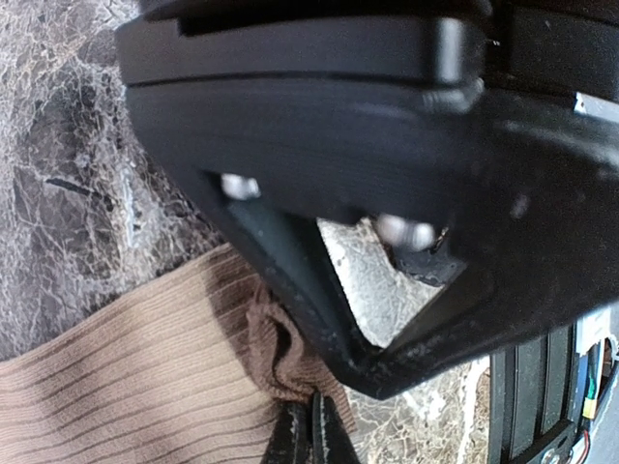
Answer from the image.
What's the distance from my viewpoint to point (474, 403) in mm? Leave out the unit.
125
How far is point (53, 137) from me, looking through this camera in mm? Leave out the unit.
84
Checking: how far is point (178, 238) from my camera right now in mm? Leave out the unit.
95
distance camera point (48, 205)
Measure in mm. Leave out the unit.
84
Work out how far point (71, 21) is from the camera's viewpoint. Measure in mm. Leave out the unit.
84
